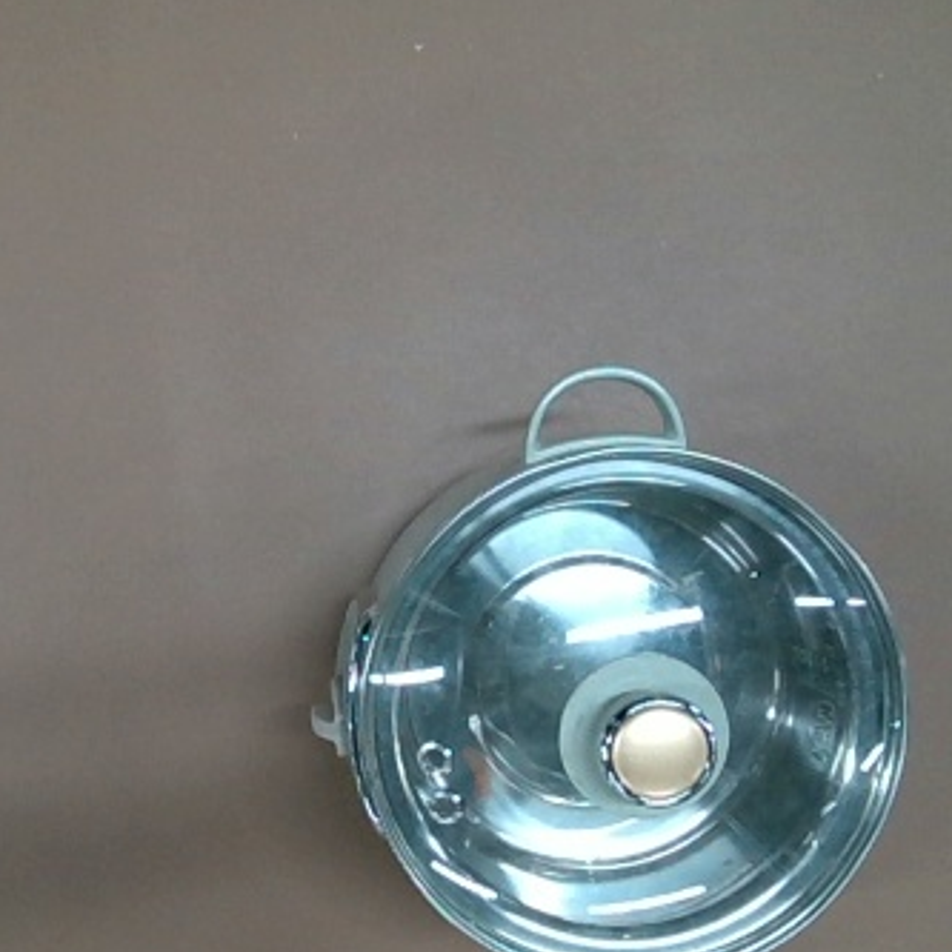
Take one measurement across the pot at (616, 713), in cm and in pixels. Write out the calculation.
Physical size ~ 23.9 cm
Opposite edges: (430, 902), (817, 516)
Size in the image = sqrt((817 - 430)**2 + (902 - 516)**2) = 547 px
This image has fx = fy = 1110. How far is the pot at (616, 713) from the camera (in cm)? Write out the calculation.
Distance from the camera = focal length * physical size / size in the image = 1110 * 23.9 / 547 = 48.5 cm
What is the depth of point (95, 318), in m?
0.607
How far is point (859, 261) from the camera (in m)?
0.596
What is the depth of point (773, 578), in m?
0.517
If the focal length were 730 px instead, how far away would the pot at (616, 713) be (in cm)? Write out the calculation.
Distance from the camera = focal length * physical size / size in the image = 730 * 23.9 / 547 = 31.9 cm
